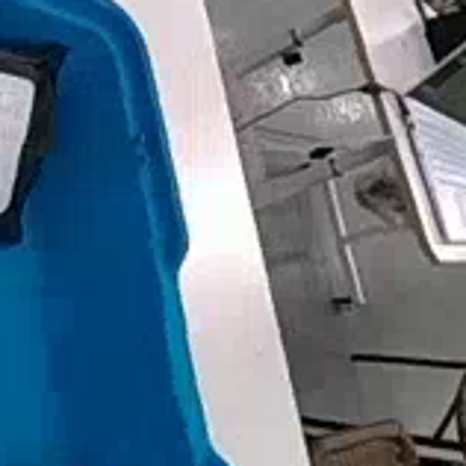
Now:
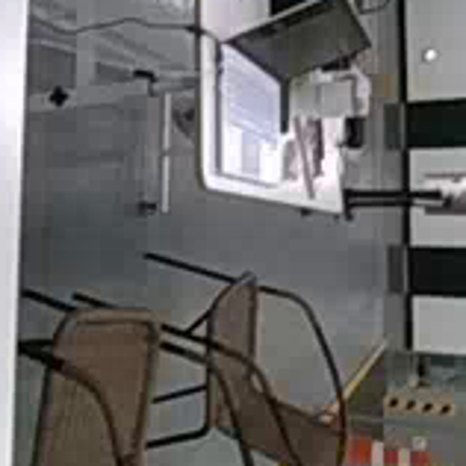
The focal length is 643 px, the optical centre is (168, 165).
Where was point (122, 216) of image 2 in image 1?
[318, 319]
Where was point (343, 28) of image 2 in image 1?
out of view
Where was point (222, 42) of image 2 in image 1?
[403, 95]
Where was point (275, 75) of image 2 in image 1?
[462, 120]
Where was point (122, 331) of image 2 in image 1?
[373, 455]
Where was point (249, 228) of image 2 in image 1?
[451, 303]
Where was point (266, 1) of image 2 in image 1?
[426, 45]
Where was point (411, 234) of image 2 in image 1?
out of view
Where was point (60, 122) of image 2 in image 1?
hidden
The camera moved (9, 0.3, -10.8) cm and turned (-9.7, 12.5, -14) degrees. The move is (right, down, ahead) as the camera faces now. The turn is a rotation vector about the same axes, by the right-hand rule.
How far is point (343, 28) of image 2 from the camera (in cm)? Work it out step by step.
Match in image 1: out of view, so can't triangulate
Depth by eye ≈ 124.3 cm
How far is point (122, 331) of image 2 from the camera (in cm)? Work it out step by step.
Match in image 1: (373, 455)
Lens distortion: small
Without the rotation = (373, 455) rotated by (9.7, -12.5, 14) degrees = (164, 346)
Shift in x = 164 - 122 = 42 px
Pixels from centre = 164 - 168 = -4 px
Depth = (focal length · move right - pixels from centre · move ahead) / shift = (643 · 9 - (-4) · (-10.8)) / 42 = (5787 - 43.2) / 42 = 5743.8 / 42 = 136.8 cm
